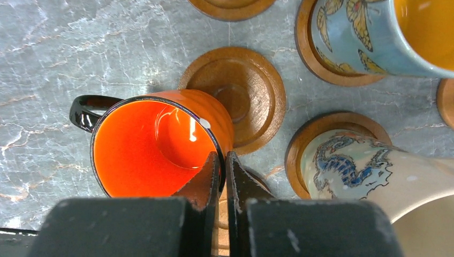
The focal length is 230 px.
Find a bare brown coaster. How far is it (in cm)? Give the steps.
Pixel: (241, 96)
Endpoints: (205, 53), (276, 133)
Size in the image = sqrt((276 - 205)^2 + (133 - 53)^2) = 107 px
True size: about 10.4 cm
Depth = focal length * true size / size in the image = 230 * 10.4 / 107 = 22.4 cm
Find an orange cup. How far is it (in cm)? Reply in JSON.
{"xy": [155, 144], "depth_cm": 19.9}
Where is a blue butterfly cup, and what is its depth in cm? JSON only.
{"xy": [364, 37], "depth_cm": 12.7}
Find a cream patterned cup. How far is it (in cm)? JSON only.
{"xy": [364, 166], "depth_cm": 14.4}
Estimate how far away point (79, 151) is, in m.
0.260
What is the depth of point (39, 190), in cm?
27.6
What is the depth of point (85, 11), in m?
0.223
